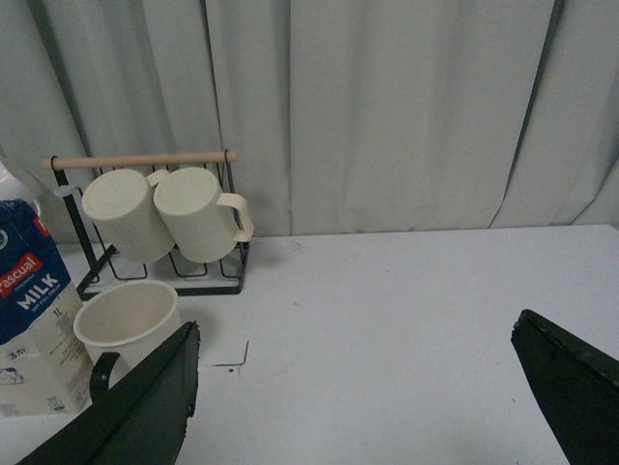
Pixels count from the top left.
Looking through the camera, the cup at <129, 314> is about 41.7 cm away.
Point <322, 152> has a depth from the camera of 54.7 cm.
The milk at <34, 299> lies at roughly 31.8 cm from the camera.
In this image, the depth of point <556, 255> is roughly 58.9 cm.
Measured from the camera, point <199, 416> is 36.8 cm away.
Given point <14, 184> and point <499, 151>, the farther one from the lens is point <499, 151>.
